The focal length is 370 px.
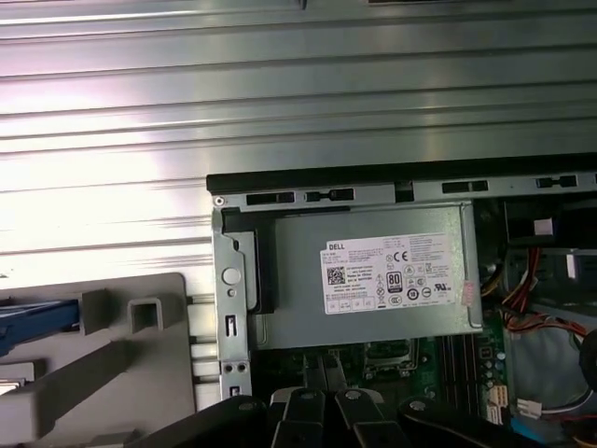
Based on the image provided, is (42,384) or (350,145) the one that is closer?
(42,384)

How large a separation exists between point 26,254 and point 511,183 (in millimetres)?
433

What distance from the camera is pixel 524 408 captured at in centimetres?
35.6

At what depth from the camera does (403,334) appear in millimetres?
216

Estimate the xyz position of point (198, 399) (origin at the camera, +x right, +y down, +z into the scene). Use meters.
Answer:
(-0.100, 0.169, 0.365)

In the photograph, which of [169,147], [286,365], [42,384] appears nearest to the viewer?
[42,384]

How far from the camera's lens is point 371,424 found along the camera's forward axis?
0.09 metres

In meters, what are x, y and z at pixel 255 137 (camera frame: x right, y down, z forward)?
(-0.045, -0.094, 0.381)

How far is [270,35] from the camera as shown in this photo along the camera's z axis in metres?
0.39

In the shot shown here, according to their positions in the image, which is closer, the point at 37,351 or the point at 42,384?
the point at 42,384

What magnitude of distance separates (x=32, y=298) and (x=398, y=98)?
0.42 metres

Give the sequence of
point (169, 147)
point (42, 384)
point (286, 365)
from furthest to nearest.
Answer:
1. point (169, 147)
2. point (286, 365)
3. point (42, 384)

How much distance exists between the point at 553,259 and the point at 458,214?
22.2 centimetres

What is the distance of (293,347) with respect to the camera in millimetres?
216

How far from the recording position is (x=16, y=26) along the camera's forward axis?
1.247ft

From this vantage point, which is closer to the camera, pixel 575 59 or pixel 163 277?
pixel 163 277

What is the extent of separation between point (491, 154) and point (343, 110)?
163 millimetres

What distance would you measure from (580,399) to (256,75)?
17.67 inches

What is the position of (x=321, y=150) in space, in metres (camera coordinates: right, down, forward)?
(0.024, -0.081, 0.382)

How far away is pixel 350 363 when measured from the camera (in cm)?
35.1

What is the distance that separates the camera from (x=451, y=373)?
0.35m

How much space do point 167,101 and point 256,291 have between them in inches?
10.59

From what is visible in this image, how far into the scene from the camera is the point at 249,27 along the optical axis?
0.39 meters
